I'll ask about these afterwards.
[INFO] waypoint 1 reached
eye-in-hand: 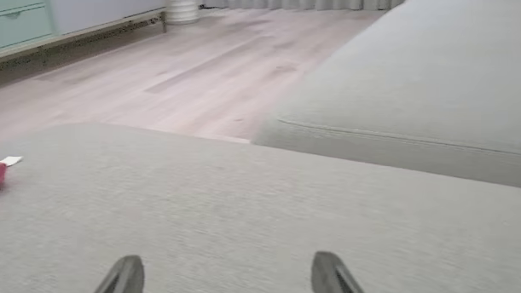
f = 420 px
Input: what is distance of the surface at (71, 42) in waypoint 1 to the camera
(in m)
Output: 2.80 metres
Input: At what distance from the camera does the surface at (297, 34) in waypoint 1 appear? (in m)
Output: 2.91 metres
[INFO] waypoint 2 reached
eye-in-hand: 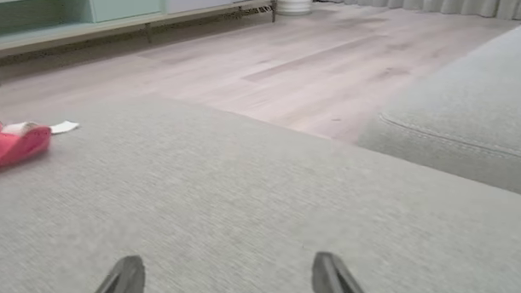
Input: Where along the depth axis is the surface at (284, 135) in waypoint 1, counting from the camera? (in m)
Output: 0.59 metres
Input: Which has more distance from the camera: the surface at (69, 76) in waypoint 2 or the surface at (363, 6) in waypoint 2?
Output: the surface at (363, 6) in waypoint 2
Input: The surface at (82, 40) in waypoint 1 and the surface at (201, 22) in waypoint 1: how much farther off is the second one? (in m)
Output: 0.59 metres
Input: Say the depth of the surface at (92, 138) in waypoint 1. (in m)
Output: 0.47 metres
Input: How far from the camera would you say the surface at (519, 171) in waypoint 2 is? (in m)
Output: 0.41 metres
